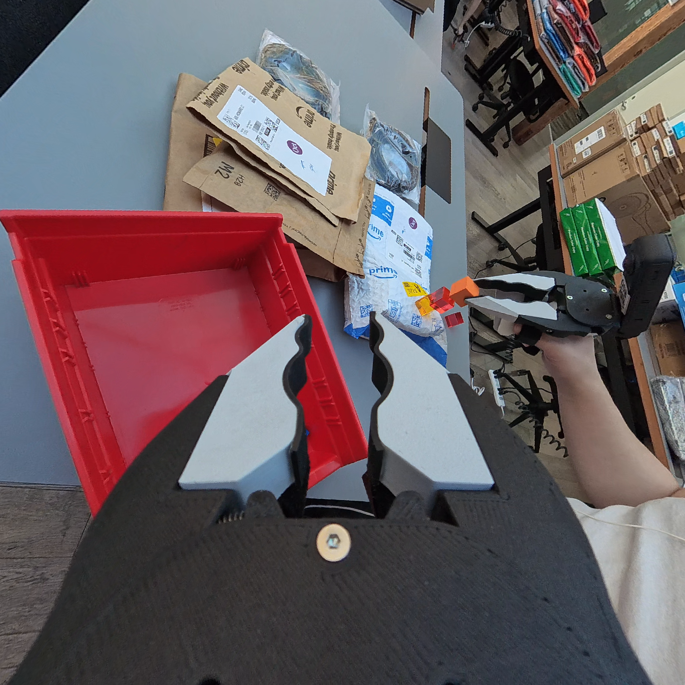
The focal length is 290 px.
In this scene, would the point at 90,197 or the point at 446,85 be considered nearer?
the point at 90,197

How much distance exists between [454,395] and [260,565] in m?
0.064

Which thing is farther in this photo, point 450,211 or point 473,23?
point 473,23

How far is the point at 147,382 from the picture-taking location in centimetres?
29.5

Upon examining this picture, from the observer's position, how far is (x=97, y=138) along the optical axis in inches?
12.74

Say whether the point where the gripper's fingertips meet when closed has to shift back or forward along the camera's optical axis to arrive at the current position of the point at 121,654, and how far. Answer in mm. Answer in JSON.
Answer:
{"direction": "back", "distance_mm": 114}

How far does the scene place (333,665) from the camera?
0.038 meters

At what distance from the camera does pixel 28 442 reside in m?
0.240

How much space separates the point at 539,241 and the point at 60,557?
309.4 cm

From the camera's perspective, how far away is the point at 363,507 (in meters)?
0.418

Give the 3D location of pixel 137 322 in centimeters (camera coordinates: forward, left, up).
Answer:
(30.2, 21.5, 2.1)

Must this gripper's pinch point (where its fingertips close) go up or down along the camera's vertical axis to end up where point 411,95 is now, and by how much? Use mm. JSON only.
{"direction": "up", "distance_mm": 641}

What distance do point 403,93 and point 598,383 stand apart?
802 mm

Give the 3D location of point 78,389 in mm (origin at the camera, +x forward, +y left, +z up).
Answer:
(220, 202, -36)

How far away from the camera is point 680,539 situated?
0.297 metres

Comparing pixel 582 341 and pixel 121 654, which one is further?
pixel 582 341

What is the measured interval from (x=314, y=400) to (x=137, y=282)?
0.767 feet

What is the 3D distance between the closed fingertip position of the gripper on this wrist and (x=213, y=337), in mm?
242

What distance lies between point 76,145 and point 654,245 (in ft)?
1.949

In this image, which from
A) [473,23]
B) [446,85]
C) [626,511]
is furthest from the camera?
[473,23]

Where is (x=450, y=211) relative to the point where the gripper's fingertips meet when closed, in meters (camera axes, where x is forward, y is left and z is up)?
(0.581, -0.275, 0.319)

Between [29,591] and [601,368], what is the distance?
2.776 meters

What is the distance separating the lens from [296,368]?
102 millimetres

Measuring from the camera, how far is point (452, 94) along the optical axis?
3.003 ft

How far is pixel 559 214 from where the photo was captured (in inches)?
69.57

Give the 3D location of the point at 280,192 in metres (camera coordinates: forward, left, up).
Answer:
(0.375, 0.081, 0.196)

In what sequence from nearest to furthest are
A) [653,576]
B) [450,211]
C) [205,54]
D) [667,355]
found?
[653,576] < [205,54] < [450,211] < [667,355]
